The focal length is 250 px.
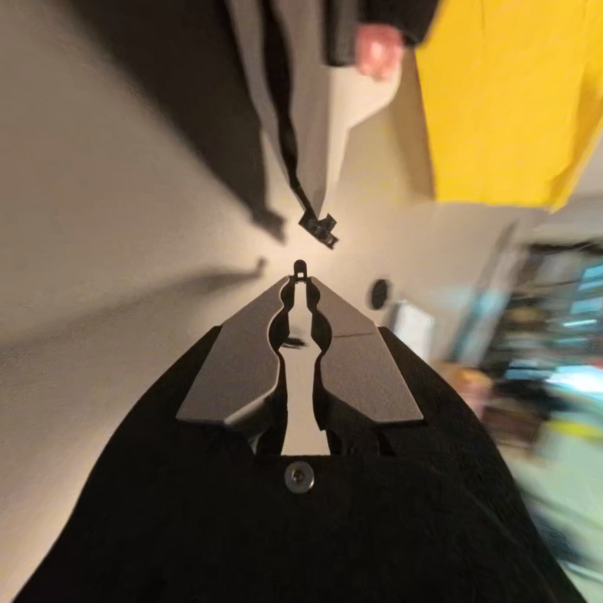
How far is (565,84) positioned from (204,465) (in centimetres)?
28.0

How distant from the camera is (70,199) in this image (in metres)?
0.100

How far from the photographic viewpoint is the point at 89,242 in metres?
0.106

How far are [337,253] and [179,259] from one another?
118 mm

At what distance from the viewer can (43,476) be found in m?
0.113

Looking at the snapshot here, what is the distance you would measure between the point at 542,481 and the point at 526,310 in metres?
3.198

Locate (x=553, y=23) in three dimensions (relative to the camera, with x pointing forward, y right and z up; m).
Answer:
(0.150, 0.150, 0.165)

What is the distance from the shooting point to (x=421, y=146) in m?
0.244

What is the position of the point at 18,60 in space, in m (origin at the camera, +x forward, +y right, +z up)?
(0.086, -0.096, 0.082)

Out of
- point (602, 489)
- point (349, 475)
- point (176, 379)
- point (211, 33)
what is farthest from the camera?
point (602, 489)

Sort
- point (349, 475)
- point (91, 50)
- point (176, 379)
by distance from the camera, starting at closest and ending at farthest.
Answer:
point (349, 475) < point (176, 379) < point (91, 50)

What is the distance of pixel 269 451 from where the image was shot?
7.81 inches

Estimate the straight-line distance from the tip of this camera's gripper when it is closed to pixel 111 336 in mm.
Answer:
99

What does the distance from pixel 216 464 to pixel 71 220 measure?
111 millimetres

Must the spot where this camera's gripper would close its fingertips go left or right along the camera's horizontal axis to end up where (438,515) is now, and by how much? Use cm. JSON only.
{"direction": "right", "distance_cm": 2.5}

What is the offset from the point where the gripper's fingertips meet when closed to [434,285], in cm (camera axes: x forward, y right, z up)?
(17.8, 17.5, 0.8)

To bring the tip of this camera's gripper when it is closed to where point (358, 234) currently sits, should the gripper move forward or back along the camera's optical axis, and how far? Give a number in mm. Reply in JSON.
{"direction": "forward", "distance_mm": 61}

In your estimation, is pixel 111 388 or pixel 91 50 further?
pixel 111 388

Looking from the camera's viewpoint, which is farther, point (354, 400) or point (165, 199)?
point (165, 199)

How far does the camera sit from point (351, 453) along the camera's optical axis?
0.206 feet

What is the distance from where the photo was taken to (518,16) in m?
0.158

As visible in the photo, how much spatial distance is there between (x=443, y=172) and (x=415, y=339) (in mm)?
188

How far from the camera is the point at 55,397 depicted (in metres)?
0.109

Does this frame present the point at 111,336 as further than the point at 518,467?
No

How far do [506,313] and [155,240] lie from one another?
4.574 metres

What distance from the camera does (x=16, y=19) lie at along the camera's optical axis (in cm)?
8.4

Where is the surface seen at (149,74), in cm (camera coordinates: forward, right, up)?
(10.8, -6.5, 9.7)
